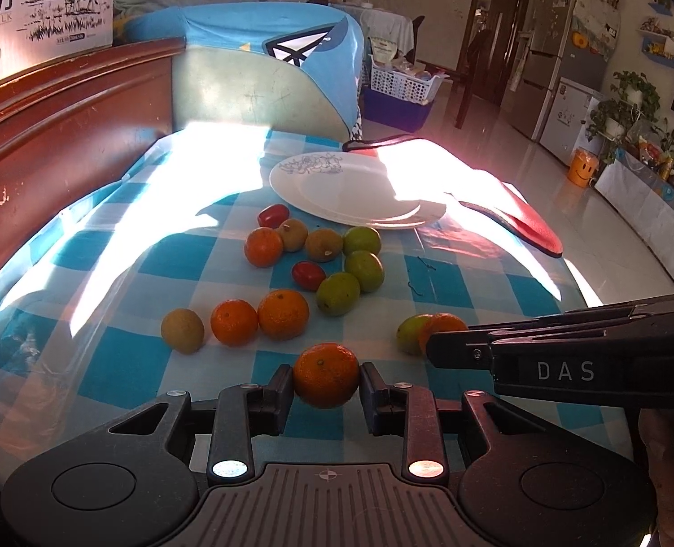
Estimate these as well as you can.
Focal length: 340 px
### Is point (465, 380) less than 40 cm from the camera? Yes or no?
Yes.

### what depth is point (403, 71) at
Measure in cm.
157 cm.

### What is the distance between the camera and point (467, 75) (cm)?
196 cm.

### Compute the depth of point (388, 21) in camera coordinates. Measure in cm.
194 cm.

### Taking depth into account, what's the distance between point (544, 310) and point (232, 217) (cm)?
32 cm.

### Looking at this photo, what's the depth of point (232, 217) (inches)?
12 in.

